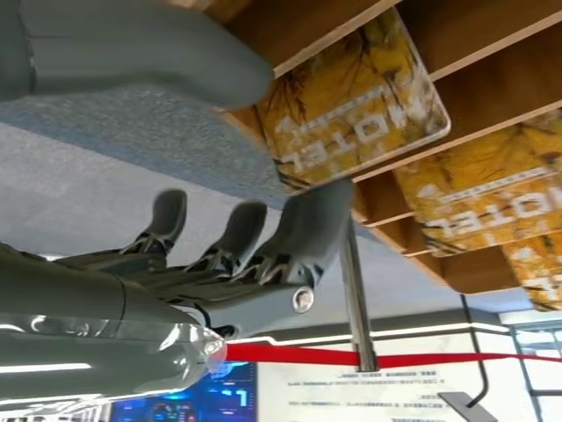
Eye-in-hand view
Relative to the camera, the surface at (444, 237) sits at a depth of 15.3 centimeters.
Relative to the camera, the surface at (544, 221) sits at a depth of 13.5 centimeters.
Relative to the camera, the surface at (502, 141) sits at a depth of 14.1 centimeters.
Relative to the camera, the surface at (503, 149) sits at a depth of 14.1 centimeters.
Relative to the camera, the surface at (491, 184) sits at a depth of 14.4 centimeters.
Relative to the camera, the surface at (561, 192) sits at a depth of 13.2 centimeters.
